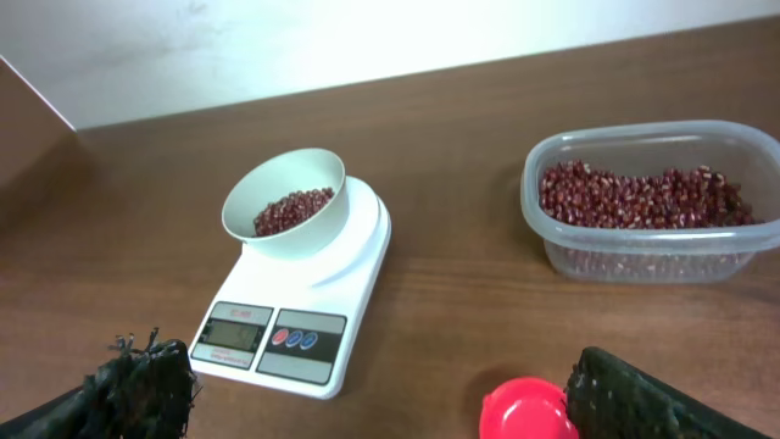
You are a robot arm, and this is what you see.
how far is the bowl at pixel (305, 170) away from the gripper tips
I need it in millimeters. I estimate 337 millimeters.
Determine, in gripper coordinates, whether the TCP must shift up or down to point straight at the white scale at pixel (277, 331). In the gripper frame, the vertical direction toward the white scale at pixel (277, 331) is down.
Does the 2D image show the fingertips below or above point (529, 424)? In the 2D image, the fingertips are above point (529, 424).
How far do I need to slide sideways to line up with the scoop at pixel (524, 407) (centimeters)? For the scoop at pixel (524, 407): 8.4 centimeters to the right.
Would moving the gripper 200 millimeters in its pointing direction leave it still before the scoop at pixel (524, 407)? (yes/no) no
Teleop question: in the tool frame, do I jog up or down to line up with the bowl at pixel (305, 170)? In the end effector's frame, the vertical direction toward the bowl at pixel (305, 170) is down.
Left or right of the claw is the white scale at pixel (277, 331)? For the white scale at pixel (277, 331), it's left.
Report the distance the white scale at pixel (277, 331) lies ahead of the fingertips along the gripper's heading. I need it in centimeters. Something like 19.4 centimeters.
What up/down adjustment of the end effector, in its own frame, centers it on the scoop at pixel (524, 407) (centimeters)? The TCP, moving up or down in gripper coordinates to center on the scoop at pixel (524, 407), needs to go 13.4 centimeters down.
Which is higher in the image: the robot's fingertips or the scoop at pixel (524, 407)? In the image, the robot's fingertips appear higher than the scoop at pixel (524, 407).
